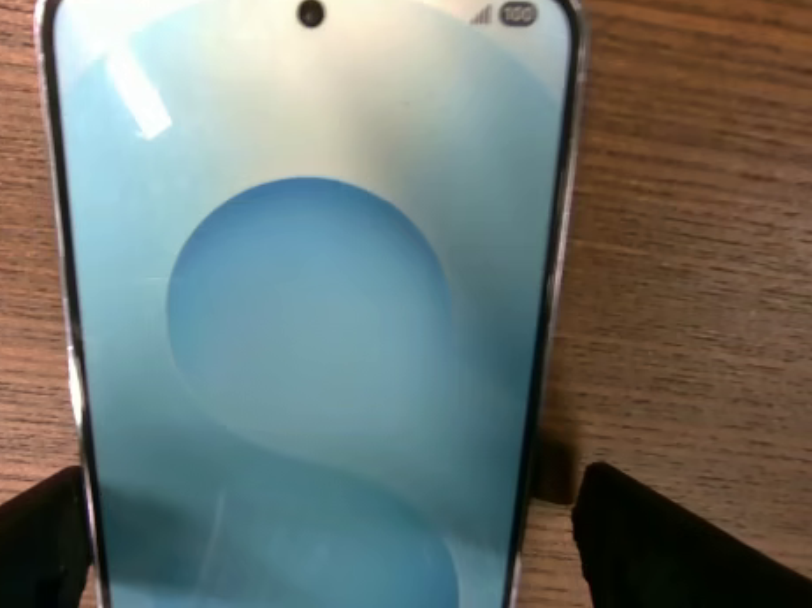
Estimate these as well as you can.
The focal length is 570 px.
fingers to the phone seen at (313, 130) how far The gap is 5.9 centimeters.
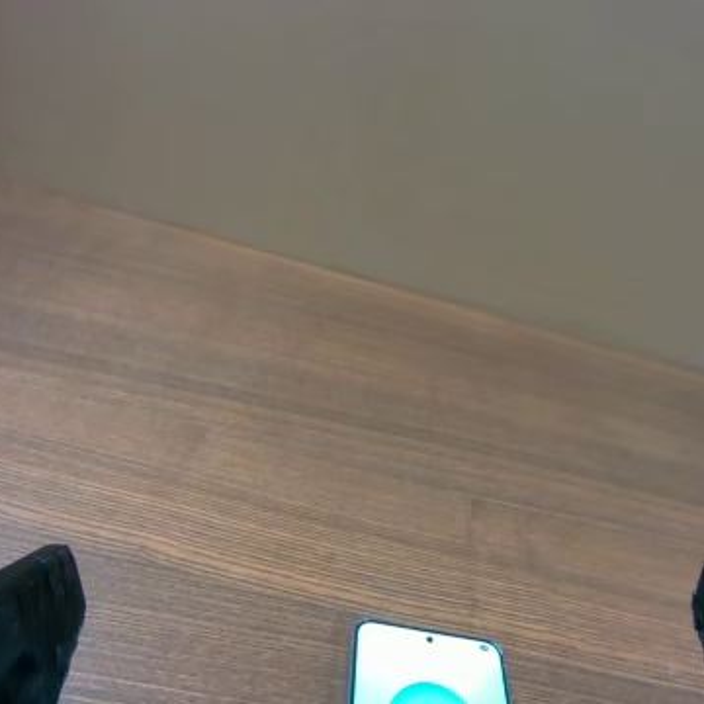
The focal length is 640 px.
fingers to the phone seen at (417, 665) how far The gap is 20.3 centimeters.
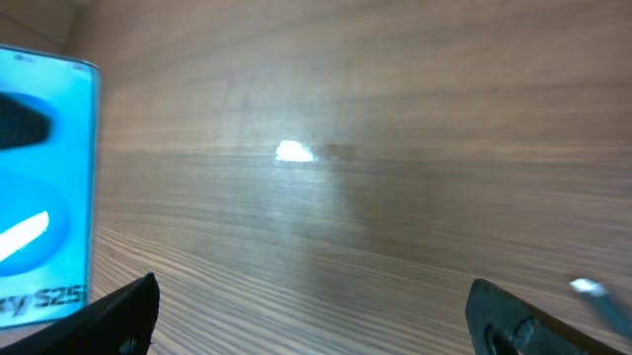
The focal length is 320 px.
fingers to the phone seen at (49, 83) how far The gap is 17.5 centimeters.
